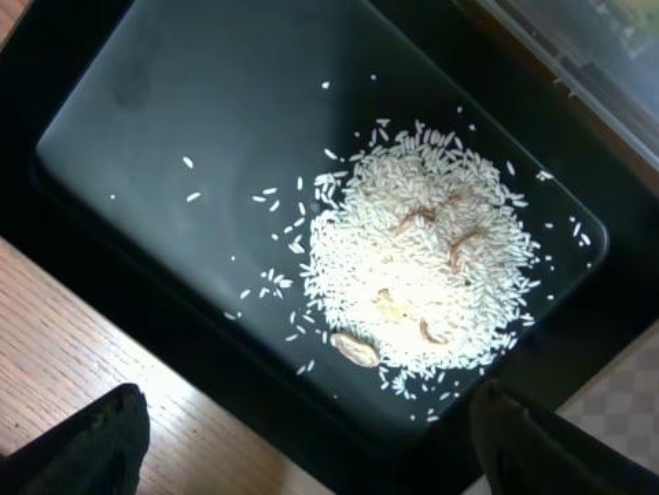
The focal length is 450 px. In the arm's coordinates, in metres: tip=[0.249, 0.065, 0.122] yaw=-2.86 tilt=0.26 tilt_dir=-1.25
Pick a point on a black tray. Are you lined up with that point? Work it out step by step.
Black tray: pixel (201, 90)
Where the gripper would land: (308, 266)
Offset right in the picture ~ -0.051 m
Offset up in the picture ~ 0.083 m
Picture right, in the arm's axes = (cos(yaw), sin(yaw)) = (cos(-2.86), sin(-2.86)) = (-0.961, -0.278)
Picture up, in the arm's axes = (-sin(yaw), cos(yaw)) = (0.278, -0.961)
Move = offset right * picture right + offset up * picture up = -0.051 * (-0.961, -0.278) + 0.083 * (0.278, -0.961) = (0.072, -0.066) m
Goal = tip + move = (0.249, 0.065) + (0.072, -0.066) = (0.321, -0.001) m
Length of the move = sqrt(0.072**2 + (-0.066)**2) = 0.098 m
Lined up (within 0.02 m)? 0.098 >= 0.02, so no
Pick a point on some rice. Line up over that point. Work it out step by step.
Rice: pixel (420, 252)
Where the gripper would land: (308, 266)
Offset right in the picture ~ 0.054 m
Offset up in the picture ~ 0.009 m
Picture right, in the arm's axes = (cos(yaw), sin(yaw)) = (cos(-2.86), sin(-2.86)) = (-0.961, -0.278)
Picture up, in the arm's axes = (-sin(yaw), cos(yaw)) = (0.278, -0.961)
Move = offset right * picture right + offset up * picture up = 0.054 * (-0.961, -0.278) + 0.009 * (0.278, -0.961) = (-0.049, -0.024) m
Goal = tip + move = (0.249, 0.065) + (-0.049, -0.024) = (0.200, 0.041) m
Length of the move = sqrt((-0.049)**2 + (-0.024)**2) = 0.055 m
Lined up to begin with (within 0.02 m)? 0.055 >= 0.02, so no
